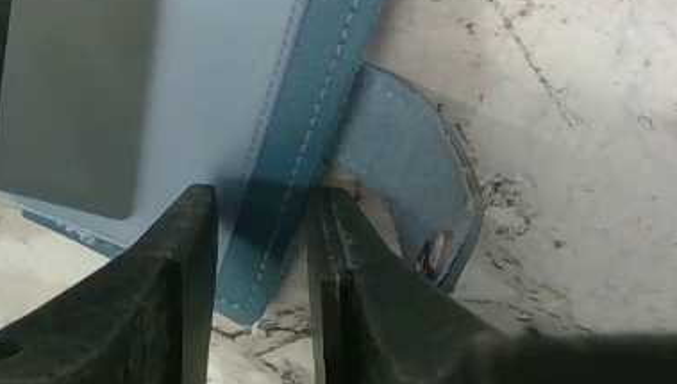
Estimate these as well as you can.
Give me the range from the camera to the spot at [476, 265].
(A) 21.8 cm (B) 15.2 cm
B
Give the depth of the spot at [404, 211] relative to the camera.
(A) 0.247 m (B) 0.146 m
B
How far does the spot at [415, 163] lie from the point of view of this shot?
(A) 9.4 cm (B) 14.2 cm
B
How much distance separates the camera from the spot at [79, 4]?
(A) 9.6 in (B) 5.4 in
B
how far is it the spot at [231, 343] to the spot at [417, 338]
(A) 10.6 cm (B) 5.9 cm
A
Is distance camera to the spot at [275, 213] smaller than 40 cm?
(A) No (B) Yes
B
